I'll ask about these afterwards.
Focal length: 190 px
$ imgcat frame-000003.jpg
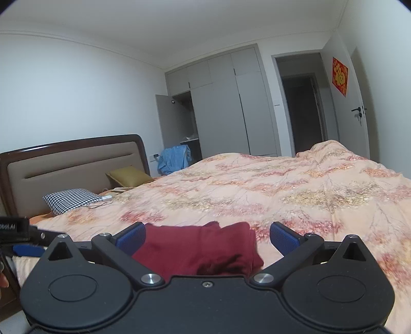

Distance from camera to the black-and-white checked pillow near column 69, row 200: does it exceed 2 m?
no
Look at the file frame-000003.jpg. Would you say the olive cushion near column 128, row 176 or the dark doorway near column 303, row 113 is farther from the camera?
the dark doorway
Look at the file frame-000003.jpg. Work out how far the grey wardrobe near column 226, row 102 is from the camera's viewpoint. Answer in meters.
2.93 m
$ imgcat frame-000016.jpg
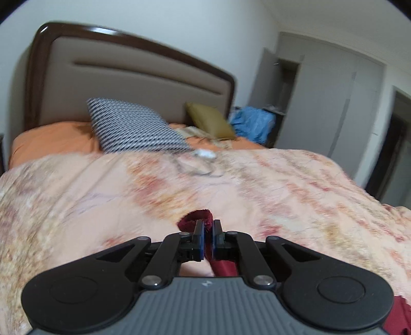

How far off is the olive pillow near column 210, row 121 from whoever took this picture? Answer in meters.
1.40 m
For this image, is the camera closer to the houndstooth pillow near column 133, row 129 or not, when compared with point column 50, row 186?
no
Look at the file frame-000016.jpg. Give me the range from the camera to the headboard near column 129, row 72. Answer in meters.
0.97 m
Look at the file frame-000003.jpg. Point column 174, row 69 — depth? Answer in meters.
3.14 m
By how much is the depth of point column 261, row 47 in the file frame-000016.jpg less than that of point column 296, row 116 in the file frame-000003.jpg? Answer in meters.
1.77 m
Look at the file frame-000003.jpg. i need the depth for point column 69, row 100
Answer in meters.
1.61 m
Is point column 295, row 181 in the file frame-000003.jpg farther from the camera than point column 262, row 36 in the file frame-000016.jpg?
no
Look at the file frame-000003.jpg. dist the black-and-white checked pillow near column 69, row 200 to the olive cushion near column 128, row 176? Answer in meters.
0.79 m
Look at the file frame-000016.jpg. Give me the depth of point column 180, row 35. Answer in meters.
1.30 m
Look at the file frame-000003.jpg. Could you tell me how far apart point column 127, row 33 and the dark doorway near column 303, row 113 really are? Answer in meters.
3.89 m
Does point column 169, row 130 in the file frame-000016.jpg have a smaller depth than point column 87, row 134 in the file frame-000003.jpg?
yes
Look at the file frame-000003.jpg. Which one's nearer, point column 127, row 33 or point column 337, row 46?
point column 337, row 46
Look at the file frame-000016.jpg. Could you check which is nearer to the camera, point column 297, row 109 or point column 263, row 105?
point column 297, row 109
